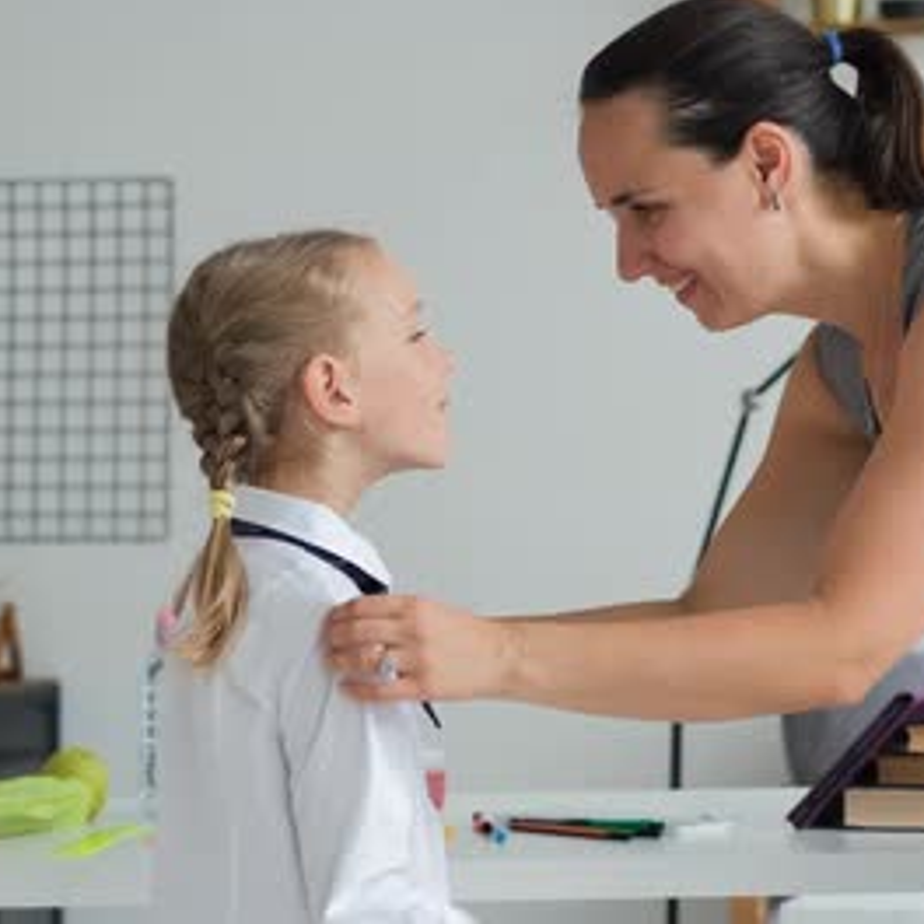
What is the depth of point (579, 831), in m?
2.70
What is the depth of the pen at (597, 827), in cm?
267.2
